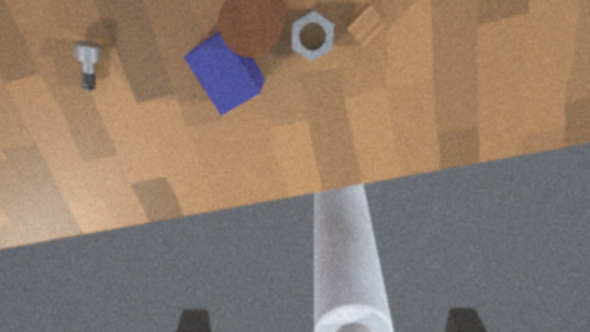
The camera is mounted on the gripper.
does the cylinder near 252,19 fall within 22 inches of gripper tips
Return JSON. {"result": true}
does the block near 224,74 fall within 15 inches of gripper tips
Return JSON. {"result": true}
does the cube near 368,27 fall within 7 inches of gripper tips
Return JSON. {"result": false}
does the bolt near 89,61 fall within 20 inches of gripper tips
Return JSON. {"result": true}
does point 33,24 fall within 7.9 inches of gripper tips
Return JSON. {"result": false}
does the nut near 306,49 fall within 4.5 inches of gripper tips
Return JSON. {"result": false}
